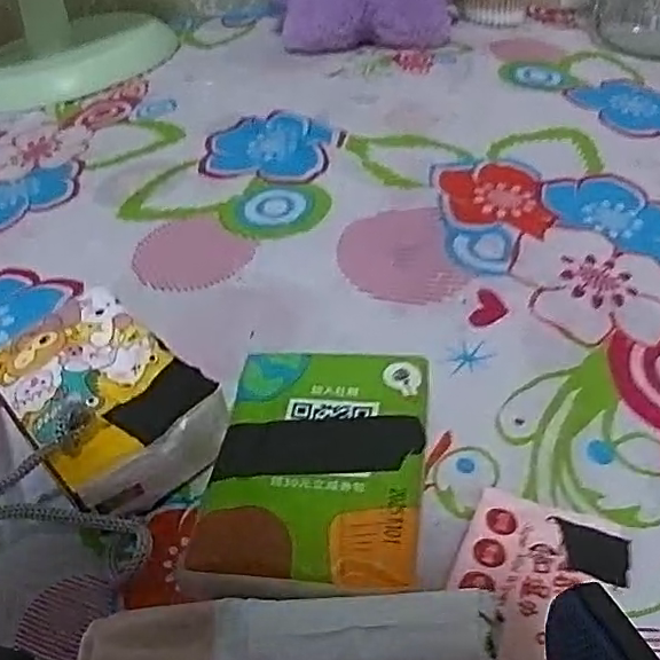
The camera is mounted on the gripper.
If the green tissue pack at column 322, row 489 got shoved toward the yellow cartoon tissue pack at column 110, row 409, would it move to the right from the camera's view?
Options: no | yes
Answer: no
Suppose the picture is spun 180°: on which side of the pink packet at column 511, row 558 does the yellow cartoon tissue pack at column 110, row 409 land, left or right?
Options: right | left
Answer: right
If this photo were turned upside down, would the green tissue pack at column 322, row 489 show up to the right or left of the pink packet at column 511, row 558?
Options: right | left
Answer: right
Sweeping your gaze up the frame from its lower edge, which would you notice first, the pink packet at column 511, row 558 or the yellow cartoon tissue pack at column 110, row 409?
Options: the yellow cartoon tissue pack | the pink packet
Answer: the pink packet
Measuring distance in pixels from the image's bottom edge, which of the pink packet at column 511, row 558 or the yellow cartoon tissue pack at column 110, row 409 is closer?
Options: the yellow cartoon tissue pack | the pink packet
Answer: the pink packet
